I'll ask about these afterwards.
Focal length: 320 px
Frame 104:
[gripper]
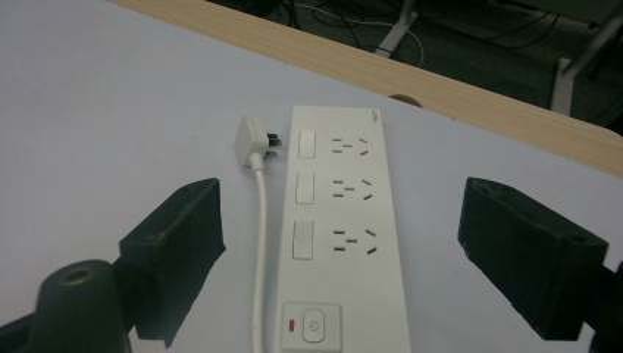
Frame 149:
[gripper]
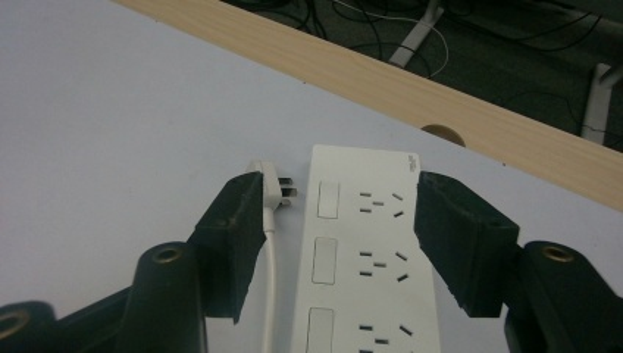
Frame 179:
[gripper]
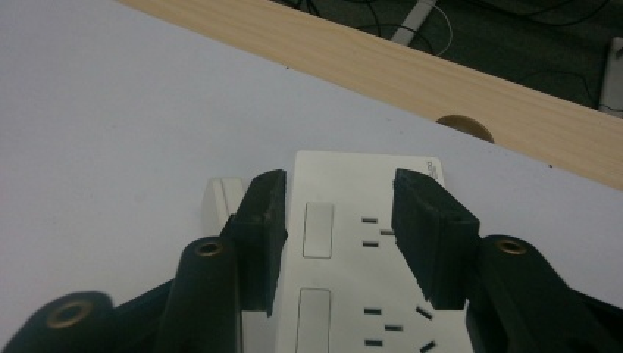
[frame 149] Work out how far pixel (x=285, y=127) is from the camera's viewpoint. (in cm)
29.4 centimeters
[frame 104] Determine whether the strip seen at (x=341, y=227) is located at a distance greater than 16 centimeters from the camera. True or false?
True
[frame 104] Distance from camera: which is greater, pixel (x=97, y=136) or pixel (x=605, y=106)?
Pixel (x=605, y=106)
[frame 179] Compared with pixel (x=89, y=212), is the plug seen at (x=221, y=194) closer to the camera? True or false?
True
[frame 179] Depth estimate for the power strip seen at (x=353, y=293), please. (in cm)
14.6 centimeters
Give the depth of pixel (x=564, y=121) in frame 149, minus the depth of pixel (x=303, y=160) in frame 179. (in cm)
98.8 centimeters
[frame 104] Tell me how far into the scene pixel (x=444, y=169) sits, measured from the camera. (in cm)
29.9 centimeters
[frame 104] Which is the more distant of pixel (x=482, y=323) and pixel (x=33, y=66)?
Pixel (x=33, y=66)
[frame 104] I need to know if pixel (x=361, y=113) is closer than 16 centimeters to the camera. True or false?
False
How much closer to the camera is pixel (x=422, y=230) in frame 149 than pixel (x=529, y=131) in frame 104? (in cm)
26.6 centimeters
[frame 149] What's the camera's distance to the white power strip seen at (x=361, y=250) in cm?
20.8 centimeters
